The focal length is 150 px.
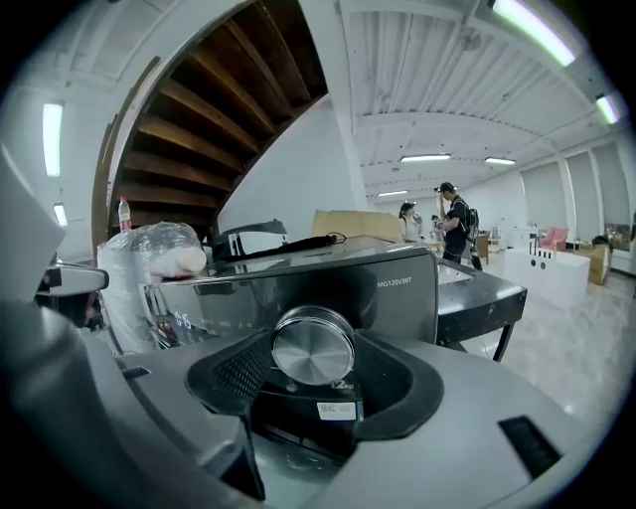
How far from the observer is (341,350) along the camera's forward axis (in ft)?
0.294

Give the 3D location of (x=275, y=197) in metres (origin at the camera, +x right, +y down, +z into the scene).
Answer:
(-0.445, -0.630, 1.562)

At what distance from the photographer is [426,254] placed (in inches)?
4.19

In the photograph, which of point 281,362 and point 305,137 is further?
point 305,137

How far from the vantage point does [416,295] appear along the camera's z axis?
11.0 cm

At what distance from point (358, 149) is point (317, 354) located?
3508mm

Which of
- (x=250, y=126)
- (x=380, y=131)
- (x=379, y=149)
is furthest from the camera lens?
(x=379, y=149)

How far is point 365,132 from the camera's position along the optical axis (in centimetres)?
208.9

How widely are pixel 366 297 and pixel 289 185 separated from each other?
5.380 ft

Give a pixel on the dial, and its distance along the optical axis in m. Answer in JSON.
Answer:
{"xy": [313, 344], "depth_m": 0.092}

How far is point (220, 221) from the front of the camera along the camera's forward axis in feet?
5.629

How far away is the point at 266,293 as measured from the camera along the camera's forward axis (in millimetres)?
129

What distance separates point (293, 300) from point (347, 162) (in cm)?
167.2

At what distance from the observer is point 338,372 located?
0.302 ft

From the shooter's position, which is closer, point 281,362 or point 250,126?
point 281,362

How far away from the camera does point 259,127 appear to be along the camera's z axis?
1.175 meters

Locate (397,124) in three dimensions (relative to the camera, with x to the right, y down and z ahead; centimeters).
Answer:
(125.2, -201.3, 172.6)

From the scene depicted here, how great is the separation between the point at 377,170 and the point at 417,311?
178.61 inches
